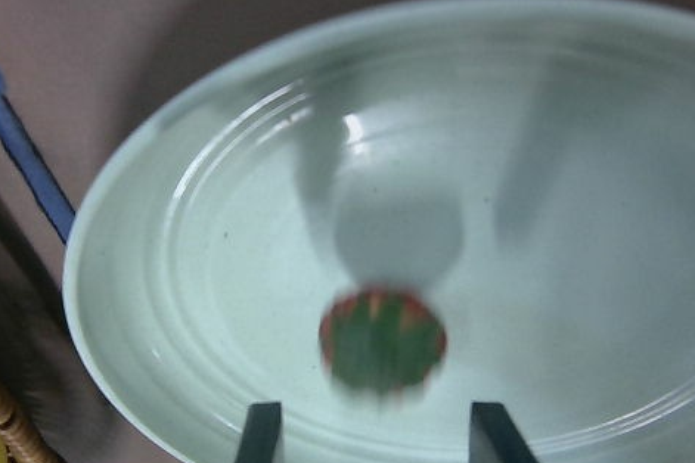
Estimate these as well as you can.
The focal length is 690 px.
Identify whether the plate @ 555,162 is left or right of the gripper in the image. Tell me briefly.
Right, judging by the image.
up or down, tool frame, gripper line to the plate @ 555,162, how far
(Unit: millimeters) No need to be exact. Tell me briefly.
Roughly 62 millimetres up.
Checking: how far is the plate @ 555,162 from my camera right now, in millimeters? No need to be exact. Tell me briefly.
Roughly 145 millimetres.
